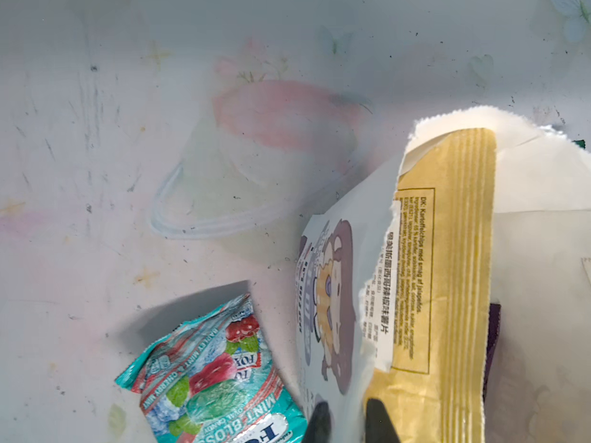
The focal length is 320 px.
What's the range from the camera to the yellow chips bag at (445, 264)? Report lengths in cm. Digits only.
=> 11.9
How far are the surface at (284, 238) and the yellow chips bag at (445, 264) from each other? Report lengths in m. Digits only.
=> 0.259
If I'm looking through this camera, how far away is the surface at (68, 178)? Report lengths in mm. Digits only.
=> 365
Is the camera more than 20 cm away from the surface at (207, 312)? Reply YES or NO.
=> YES.
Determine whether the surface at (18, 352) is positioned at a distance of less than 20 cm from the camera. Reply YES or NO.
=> NO.
